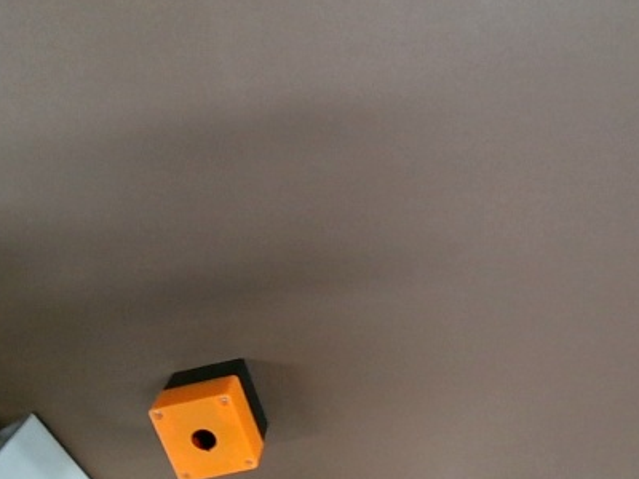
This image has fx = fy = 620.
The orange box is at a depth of 51.5 cm.
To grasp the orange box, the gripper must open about 9.1 cm.
